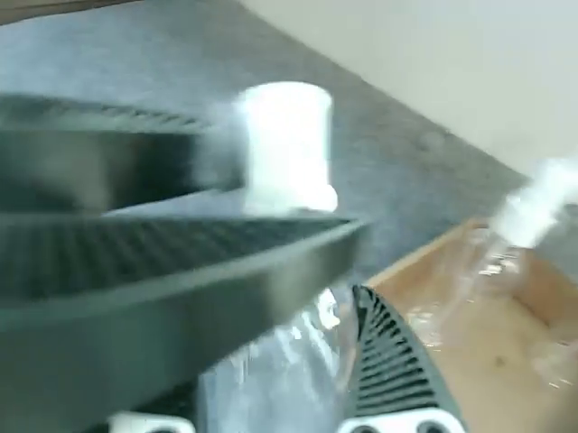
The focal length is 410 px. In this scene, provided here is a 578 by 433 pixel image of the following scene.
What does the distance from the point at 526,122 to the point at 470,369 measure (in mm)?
255

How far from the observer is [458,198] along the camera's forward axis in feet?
1.263

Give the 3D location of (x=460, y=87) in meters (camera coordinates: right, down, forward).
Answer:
(0.167, -0.136, 0.428)

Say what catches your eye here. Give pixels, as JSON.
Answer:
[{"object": "clear bottle", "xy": [280, 380]}]

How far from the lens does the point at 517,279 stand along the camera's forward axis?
300 millimetres

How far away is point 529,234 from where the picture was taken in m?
0.195

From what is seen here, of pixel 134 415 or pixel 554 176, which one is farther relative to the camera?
pixel 554 176

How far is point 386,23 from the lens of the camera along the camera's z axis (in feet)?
1.494

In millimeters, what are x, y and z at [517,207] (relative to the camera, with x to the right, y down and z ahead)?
(103, -4, 195)

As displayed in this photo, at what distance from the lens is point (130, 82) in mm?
440

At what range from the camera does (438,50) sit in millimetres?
427

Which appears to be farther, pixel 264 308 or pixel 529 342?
pixel 529 342

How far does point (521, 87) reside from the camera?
387mm

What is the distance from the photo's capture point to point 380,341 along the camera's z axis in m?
0.099

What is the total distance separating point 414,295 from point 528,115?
22.5cm

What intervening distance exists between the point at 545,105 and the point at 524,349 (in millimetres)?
229

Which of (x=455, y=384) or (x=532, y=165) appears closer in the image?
(x=455, y=384)

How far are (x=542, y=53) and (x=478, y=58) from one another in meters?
0.059
